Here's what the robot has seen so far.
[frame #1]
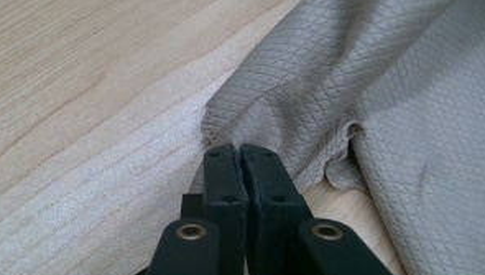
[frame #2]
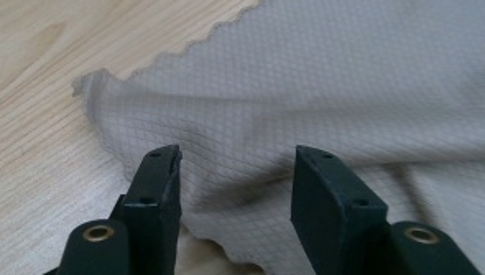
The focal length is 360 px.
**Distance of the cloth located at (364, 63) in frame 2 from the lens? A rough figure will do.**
From the lens, the cloth located at (364, 63) in frame 2 is about 147 millimeters away.

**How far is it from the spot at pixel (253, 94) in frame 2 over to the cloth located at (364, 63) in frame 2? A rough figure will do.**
Measured point to point, the spot at pixel (253, 94) in frame 2 and the cloth located at (364, 63) in frame 2 are 45 millimeters apart.

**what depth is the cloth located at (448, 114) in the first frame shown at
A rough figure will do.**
Looking through the camera, the cloth located at (448, 114) in the first frame shown is about 127 millimeters away.

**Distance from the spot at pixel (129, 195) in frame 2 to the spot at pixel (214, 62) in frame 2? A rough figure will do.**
The actual distance between the spot at pixel (214, 62) in frame 2 and the spot at pixel (129, 195) in frame 2 is close to 87 millimeters.

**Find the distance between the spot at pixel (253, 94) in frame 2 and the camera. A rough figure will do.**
Along the camera's viewing axis, the spot at pixel (253, 94) in frame 2 is 141 millimeters out.

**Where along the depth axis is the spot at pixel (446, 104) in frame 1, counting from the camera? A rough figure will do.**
The distance from the camera to the spot at pixel (446, 104) in frame 1 is 129 millimeters.

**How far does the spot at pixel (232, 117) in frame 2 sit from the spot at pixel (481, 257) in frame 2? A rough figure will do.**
The real-world distance between the spot at pixel (481, 257) in frame 2 and the spot at pixel (232, 117) in frame 2 is approximately 87 millimeters.

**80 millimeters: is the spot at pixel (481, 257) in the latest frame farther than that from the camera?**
yep

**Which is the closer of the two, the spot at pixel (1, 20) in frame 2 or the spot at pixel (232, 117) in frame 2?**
Of the spot at pixel (1, 20) in frame 2 and the spot at pixel (232, 117) in frame 2, the shallower in depth is the spot at pixel (232, 117) in frame 2.

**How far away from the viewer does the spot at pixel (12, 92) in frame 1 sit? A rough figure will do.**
The distance from the camera to the spot at pixel (12, 92) in frame 1 comes out to 129 millimeters.

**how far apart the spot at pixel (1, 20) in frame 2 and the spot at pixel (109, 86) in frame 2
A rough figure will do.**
In the real scene, the spot at pixel (1, 20) in frame 2 and the spot at pixel (109, 86) in frame 2 are separated by 71 millimeters, point to point.

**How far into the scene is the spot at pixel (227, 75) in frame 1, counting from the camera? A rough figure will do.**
The spot at pixel (227, 75) in frame 1 appears at a camera distance of 141 millimeters.

